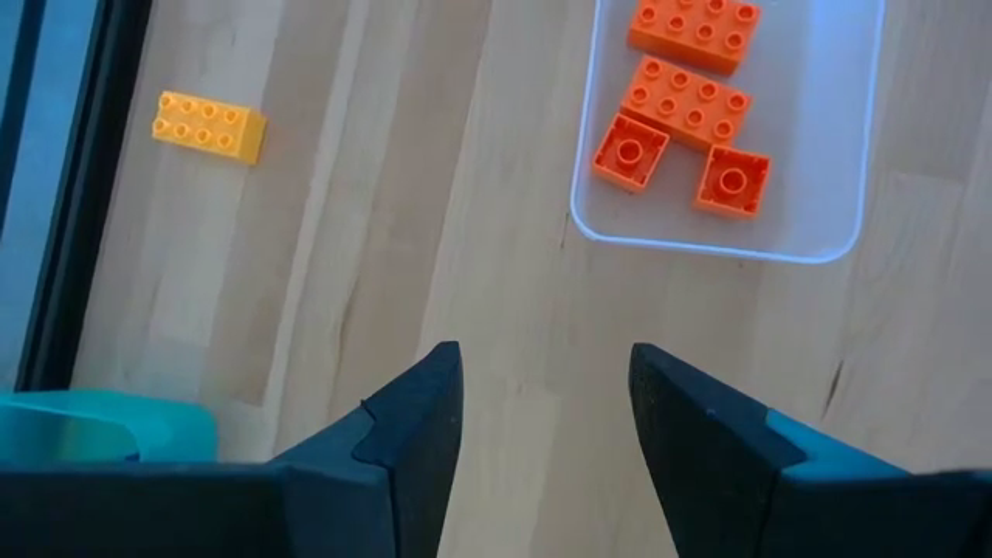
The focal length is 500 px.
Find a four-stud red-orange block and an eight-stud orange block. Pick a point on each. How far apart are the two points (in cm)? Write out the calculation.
Four-stud red-orange block: at (628, 155), depth ~ 28.3 cm
Eight-stud orange block: at (205, 124), depth ~ 31.9 cm
Difference across the image ~ 26.3 cm
Depth difference = 31.9 - 28.3 = 3.6 cm
Total distance = sqrt(difference across the image**2 + depth difference**2) = sqrt(26.3**2 + 3.6**2) = 26.5 cm
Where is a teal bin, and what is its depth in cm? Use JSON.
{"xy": [163, 436], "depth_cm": 27.9}
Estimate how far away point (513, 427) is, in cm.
30.1
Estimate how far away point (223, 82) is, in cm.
34.0
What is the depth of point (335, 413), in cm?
31.7
